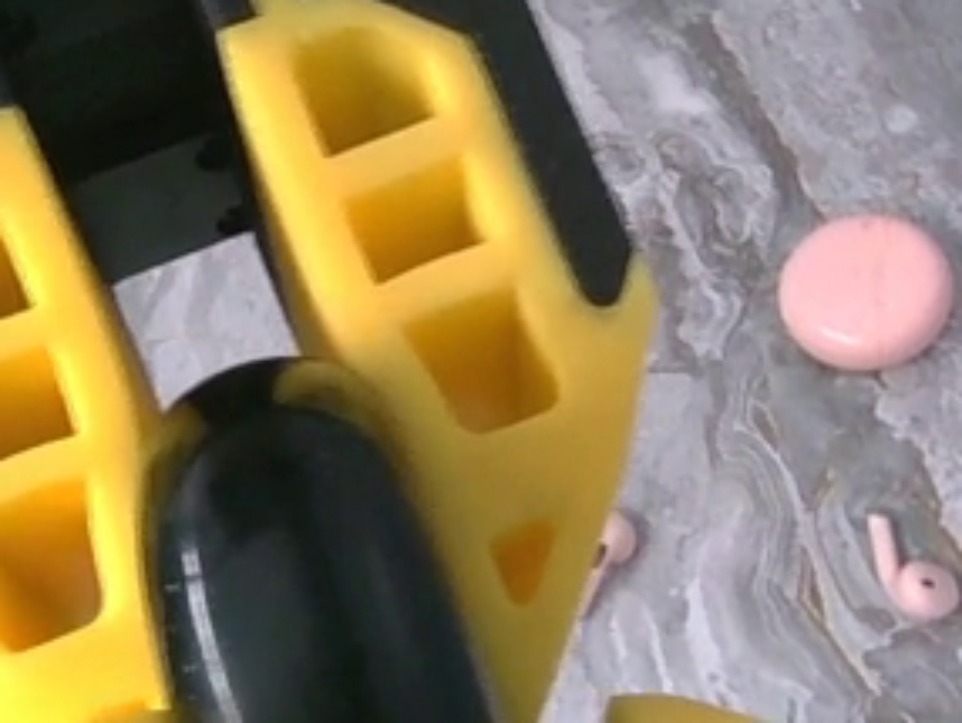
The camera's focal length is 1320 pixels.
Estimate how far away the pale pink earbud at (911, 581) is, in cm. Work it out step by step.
Physical span ≈ 2.5 cm
Opposite edges: (873, 547), (948, 614)
Span in pixels = √((948 - 873)² + (614 - 547)²) = 101 px
Distance from the camera = focal length · physical span / span in pixels = 1320 · 2.5 / 101 = 32.7 cm
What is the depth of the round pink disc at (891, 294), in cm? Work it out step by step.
Physical span ≈ 4.9 cm
Opposite edges: (778, 294), (953, 294)
Span in pixels = 953 - 778 = 175 px
Distance from the camera = focal length · physical span / span in pixels = 1320 · 4.9 / 175 = 37.0 cm
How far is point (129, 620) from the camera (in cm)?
9.7
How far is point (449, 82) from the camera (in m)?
0.106
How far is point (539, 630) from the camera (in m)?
0.100
